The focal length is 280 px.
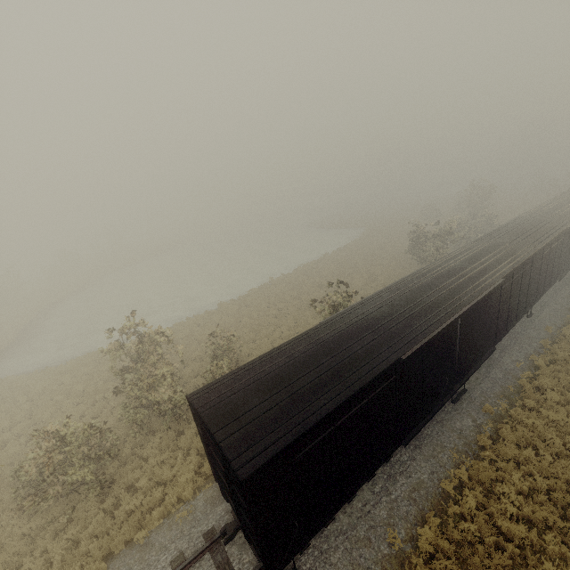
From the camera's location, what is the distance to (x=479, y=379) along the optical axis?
44.9ft

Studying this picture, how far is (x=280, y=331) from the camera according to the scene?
843 inches

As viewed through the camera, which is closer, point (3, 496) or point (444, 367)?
point (444, 367)

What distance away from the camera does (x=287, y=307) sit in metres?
26.0

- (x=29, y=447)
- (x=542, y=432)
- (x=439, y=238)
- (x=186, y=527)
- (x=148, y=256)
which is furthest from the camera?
(x=148, y=256)

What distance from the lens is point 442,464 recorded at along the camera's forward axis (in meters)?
10.3

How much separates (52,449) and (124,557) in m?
4.53

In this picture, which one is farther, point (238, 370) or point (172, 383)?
point (172, 383)

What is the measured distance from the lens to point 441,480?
988cm

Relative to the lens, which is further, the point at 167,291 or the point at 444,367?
the point at 167,291

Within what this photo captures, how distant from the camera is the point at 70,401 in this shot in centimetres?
1733

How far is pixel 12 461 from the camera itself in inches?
554

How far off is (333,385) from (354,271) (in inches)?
976

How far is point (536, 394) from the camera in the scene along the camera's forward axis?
1277 cm

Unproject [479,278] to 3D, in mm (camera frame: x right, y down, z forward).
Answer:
(8556, -294, 12531)

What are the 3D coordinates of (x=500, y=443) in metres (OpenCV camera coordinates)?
(8.33, 6.16, 11.04)

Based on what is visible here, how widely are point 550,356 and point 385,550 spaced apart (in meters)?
13.3

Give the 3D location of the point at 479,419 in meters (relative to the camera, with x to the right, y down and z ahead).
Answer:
(8.04, 5.58, 11.78)

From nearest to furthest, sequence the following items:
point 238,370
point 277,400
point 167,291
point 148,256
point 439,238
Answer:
point 277,400
point 238,370
point 439,238
point 167,291
point 148,256
